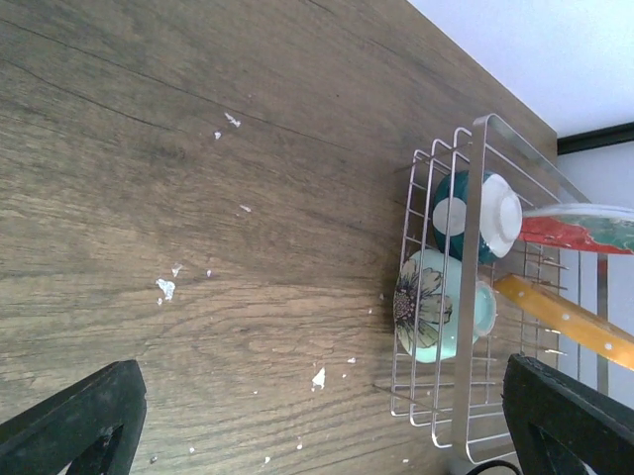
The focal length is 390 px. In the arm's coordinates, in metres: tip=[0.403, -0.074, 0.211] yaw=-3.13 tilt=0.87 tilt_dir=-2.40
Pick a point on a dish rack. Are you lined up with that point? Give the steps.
Dish rack: pixel (466, 403)
Where the gripper would land if lowered straight down: (117, 322)
Gap right in the image: about 0.230 m
Gap up in the image: about -0.075 m
Image right, in the arm's axes = (cos(yaw), sin(yaw)) = (cos(-3.13), sin(-3.13)) = (-1.000, -0.012)
Image up, in the arm's axes = (-sin(yaw), cos(yaw)) = (0.012, -1.000)
Move = gap right * image right + gap up * image up = 0.230 * (-1.000, -0.012) + (-0.075) * (0.012, -1.000) = (-0.231, 0.072) m
Goal = tip + move = (0.403, -0.074) + (-0.231, 0.072) = (0.172, -0.002) m
Distance to move = sqrt((-0.231)^2 + 0.072^2) = 0.242 m
Lined up (within 0.02 m)? 0.242 >= 0.02, so no
